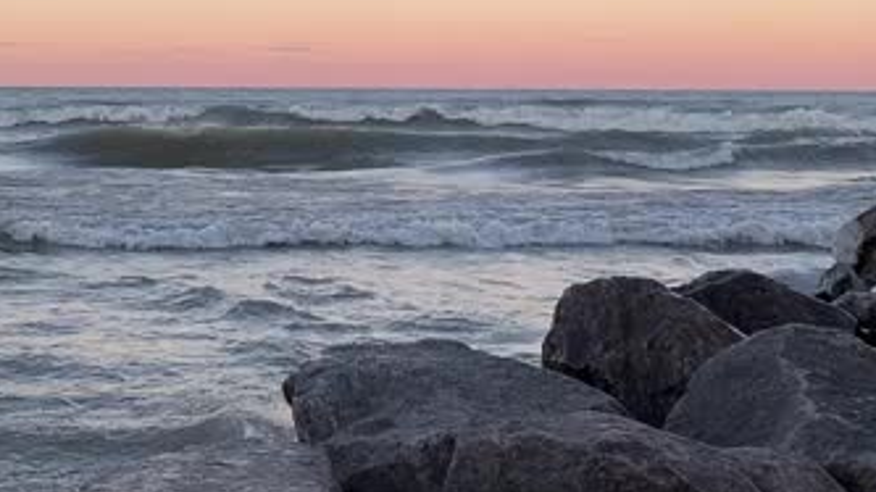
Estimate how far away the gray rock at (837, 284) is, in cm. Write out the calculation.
Endpoints: (816, 285), (867, 285)
Actual span: about 32.3 cm
Span in pixels = 867 - 816 = 51 px
Focal length: about 1470 px
Depth = focal length * actual span / span in pixels = 1470 * 32.3 / 51 = 931.0 cm
